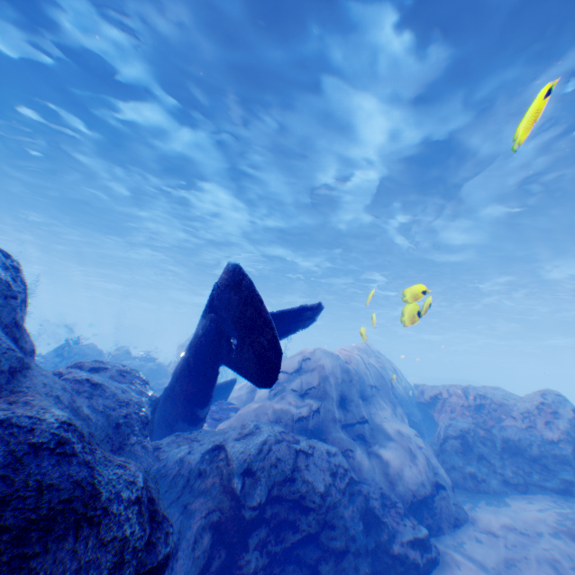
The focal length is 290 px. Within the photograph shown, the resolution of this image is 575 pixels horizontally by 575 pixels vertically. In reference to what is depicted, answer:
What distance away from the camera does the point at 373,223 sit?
1803 centimetres

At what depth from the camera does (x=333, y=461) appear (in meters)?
6.33

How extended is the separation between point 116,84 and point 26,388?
494 inches

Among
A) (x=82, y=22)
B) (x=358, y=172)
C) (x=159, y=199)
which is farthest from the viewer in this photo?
(x=159, y=199)

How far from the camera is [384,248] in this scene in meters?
20.8

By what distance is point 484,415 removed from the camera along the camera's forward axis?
11.0m

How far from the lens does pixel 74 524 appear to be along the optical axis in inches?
79.1

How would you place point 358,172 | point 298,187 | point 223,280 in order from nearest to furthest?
1. point 223,280
2. point 358,172
3. point 298,187

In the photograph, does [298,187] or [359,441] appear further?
[298,187]

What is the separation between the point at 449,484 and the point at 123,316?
79986 millimetres

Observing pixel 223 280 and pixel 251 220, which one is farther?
pixel 251 220

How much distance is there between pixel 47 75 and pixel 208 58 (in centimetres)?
683

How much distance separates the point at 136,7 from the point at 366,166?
9.94 metres

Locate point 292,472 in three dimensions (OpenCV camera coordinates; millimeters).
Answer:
(99, 3638, 5664)

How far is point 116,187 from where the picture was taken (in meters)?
18.0

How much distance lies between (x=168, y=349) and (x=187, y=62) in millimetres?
50718

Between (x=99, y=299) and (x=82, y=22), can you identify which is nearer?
(x=82, y=22)

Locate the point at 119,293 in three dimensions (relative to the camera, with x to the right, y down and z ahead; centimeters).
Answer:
(-2762, 96, 4741)

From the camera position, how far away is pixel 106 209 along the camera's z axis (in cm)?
2086

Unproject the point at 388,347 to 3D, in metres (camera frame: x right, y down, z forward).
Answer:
(22.33, 13.19, 63.46)

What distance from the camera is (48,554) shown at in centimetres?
187

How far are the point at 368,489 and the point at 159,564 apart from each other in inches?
232

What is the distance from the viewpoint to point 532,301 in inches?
1054
